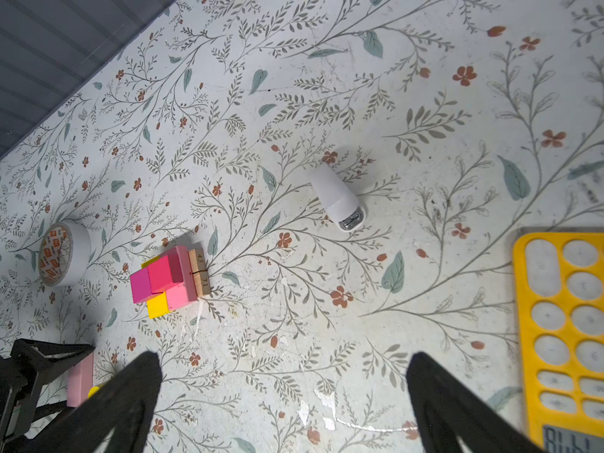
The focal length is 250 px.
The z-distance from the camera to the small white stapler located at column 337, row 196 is 19.9 cm.
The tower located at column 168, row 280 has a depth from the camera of 25.0 cm.
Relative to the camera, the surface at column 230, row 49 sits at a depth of 31.8 cm.
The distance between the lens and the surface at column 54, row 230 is 37.1 cm.
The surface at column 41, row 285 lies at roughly 39.8 cm from the camera.
